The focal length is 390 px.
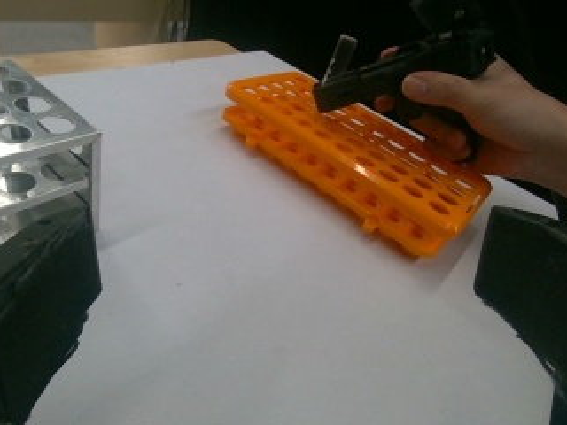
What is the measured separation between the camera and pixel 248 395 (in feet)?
0.643

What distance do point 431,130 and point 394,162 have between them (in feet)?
0.143

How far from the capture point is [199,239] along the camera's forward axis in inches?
10.54

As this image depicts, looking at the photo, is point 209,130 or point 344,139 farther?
point 209,130

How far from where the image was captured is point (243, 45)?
4.687 feet

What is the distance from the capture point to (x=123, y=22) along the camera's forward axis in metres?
1.606

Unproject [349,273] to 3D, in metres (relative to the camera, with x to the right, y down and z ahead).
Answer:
(0.048, 0.045, 0.291)

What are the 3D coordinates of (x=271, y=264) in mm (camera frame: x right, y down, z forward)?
(-9, 37, 273)

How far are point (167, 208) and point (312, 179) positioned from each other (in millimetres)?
131

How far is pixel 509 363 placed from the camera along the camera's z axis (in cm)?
27.3

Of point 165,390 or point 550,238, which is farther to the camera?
point 165,390

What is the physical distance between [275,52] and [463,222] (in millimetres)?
1222

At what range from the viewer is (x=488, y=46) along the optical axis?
305mm

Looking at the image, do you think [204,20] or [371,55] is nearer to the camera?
[371,55]

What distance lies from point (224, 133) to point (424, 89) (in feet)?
0.623

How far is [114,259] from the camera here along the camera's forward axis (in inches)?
9.12

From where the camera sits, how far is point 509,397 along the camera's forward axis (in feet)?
0.825
